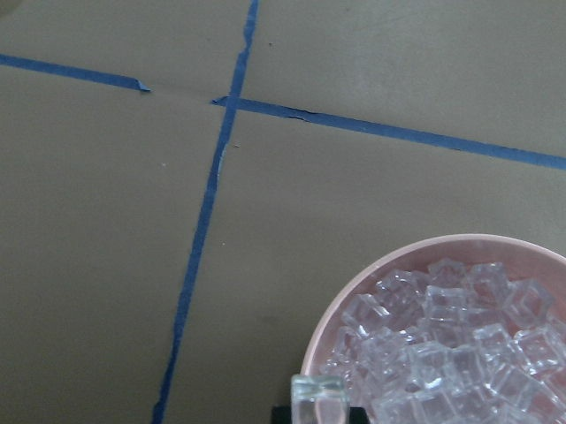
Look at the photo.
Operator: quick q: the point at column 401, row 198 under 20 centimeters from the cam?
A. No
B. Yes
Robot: A.
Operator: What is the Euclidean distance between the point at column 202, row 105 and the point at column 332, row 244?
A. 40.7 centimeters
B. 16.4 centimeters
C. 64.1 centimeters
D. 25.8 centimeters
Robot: B.
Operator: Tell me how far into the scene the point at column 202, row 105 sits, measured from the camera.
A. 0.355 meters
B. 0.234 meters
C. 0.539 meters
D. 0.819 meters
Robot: A.
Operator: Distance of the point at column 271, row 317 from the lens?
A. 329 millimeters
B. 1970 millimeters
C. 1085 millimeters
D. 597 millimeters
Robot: A.
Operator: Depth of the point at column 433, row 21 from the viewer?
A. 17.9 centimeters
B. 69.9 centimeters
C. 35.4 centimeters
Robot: C.
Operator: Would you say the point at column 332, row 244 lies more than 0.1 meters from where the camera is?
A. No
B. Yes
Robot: B.
